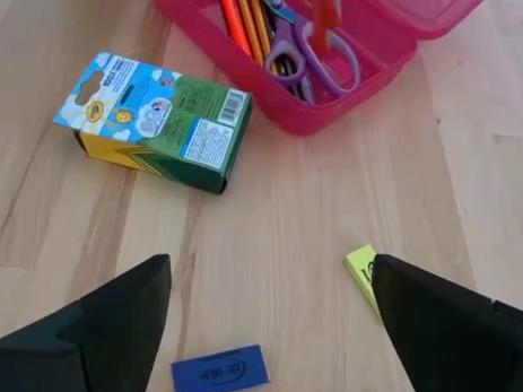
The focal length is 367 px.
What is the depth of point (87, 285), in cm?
21.4
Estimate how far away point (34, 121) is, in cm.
26.2
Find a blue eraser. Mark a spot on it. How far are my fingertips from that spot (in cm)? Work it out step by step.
Where the fingertips would meet: at (269, 266), depth ≈ 10.9 cm
Blue eraser: at (219, 370), depth ≈ 19.5 cm
Forward = object depth - fingertip depth = 19.5 - 10.9 = 8.6 cm
Right of the fingertips ≈ -1.9 cm
Down from the fingertips ≈ 7.1 cm
Straight-line distance = sqrt(forward^2 + right^2 + down^2) = sqrt(8.6^2 + (-1.9)^2 + 7.1^2) = 11.3 cm
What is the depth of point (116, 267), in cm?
22.1
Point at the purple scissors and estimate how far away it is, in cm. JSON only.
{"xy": [307, 57], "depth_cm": 29.5}
